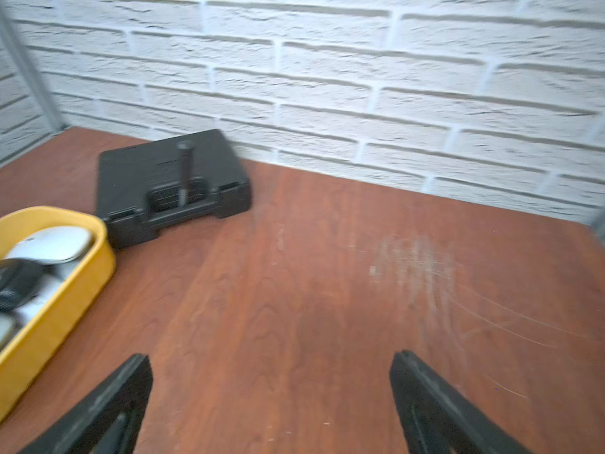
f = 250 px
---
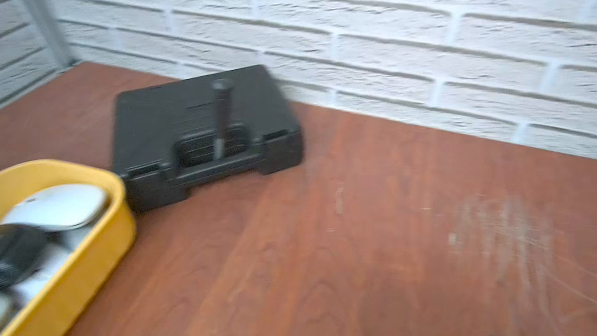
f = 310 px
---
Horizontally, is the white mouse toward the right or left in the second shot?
Left
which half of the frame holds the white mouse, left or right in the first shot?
Left
